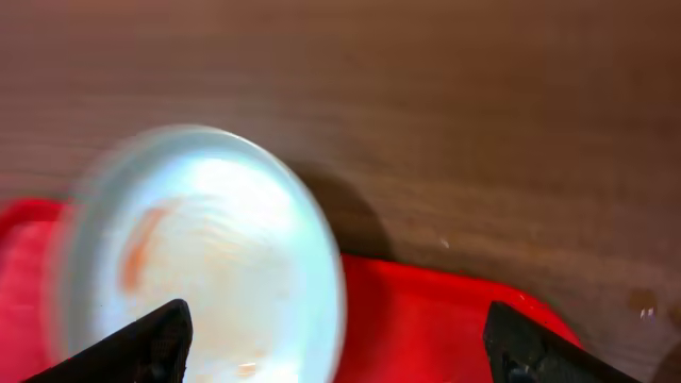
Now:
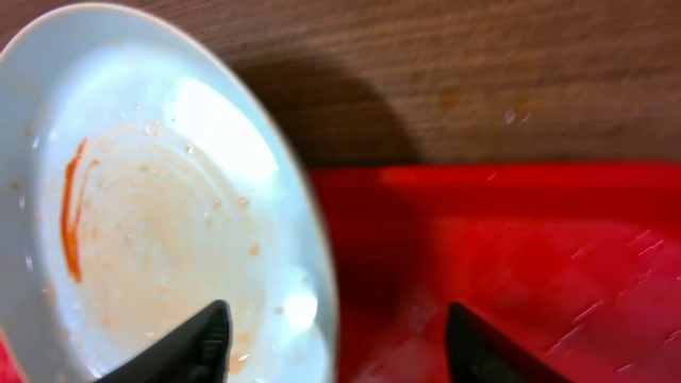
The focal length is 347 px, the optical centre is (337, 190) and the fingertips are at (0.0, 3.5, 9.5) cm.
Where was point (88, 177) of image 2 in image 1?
[171, 223]
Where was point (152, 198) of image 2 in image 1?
[216, 248]
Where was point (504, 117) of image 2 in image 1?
[440, 243]
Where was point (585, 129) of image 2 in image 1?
[480, 259]
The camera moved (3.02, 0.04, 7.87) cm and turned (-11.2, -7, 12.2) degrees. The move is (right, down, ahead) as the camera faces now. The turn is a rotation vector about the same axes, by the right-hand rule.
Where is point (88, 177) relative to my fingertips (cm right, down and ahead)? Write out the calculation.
Match in image 1: (171, 223)
Lens distortion: small
With the camera's turn undone = (171, 223) rotated by (11.2, 7, -12.2) degrees = (224, 184)
Parallax in x = 224 - 88 = 136 px
Pixels from centre = 224 - 337 = -113 px
Depth = (focal length · move right - pixels from centre · move ahead) / parallax = (347 · 3.02 - (-113) · 7.87) / 136 = (1047.94 - (-889.31)) / 136 = 1937.25 / 136 = 14.2 cm
Right of the camera = (x - centre x) · depth / focal length = (88 - 337) · 14.2 / 347 = -10.2 cm
Down from the camera = (y - centre y) · depth / focal length = (177 - 190) · 14.2 / 347 = -0.5 cm
Offset = (right, down, depth) - fingertips = (-10.2, -0.5, 14.2) - (0.0, 3.5, 9.5) = (-10.2, -4.0, 4.7) cm
Between the fingers? no
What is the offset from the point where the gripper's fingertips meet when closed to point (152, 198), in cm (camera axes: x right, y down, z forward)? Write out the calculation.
Match in image 1: (216, 248)
Lens distortion: small
With the camera's turn undone = (216, 248) rotated by (11.2, 7, -12.2) degrees = (270, 198)
Parallax in x = 270 - 152 = 118 px
Pixels from centre = 270 - 337 = -67 px
Depth = (focal length · move right - pixels from centre · move ahead) / parallax = (347 · 3.02 - (-67) · 7.87) / 118 = (1047.94 - (-527.29)) / 118 = 1575.23 / 118 = 13.3 cm
Right of the camera = (x - centre x) · depth / focal length = (152 - 337) · 13.3 / 347 = -7.1 cm
Down from the camera = (y - centre y) · depth / focal length = (198 - 190) · 13.3 / 347 = 0.3 cm
Offset = (right, down, depth) - fingertips = (-7.1, 0.3, 13.3) - (0.0, 3.5, 9.5) = (-7.1, -3.2, 3.8) cm
Between the fingers? no
